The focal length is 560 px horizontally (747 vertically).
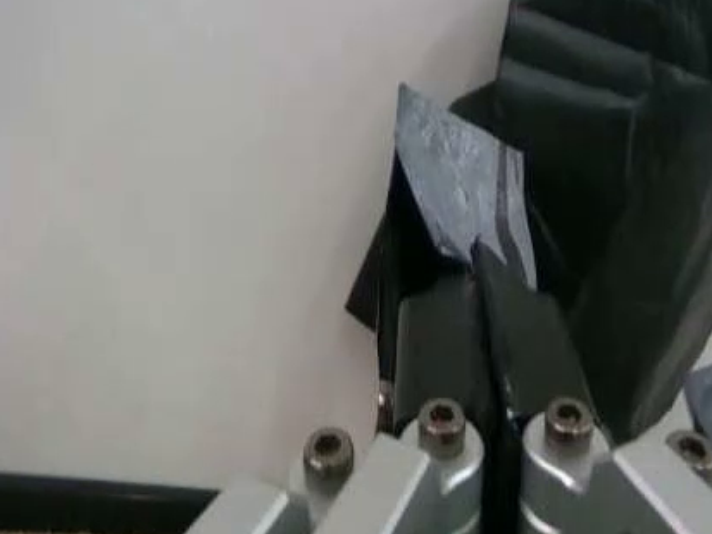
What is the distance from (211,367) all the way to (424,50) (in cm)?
21.4

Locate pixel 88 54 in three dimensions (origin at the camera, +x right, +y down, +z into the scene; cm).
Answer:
(-13.8, -8.3, 30.9)

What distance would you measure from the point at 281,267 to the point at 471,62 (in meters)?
0.153

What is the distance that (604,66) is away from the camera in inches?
11.94

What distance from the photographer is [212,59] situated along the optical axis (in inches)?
12.39

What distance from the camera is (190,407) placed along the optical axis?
407mm

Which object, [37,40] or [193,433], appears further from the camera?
[193,433]

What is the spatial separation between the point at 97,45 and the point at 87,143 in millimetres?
43

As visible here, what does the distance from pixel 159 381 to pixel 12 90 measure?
0.520ft

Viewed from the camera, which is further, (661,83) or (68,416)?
(68,416)

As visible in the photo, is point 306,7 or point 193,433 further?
point 193,433

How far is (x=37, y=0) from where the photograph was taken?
29.8cm

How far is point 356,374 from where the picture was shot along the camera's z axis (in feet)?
1.345

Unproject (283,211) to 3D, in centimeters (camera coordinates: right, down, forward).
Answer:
(-4.3, -2.6, 35.4)

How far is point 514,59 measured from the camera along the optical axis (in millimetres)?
311

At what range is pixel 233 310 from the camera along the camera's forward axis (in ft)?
1.243

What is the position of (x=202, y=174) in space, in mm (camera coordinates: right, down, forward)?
(-88, -40, 340)

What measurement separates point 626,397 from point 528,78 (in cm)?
20.9

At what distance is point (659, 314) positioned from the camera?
1.227ft

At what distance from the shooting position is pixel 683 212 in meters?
0.339

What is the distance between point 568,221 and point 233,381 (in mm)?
240
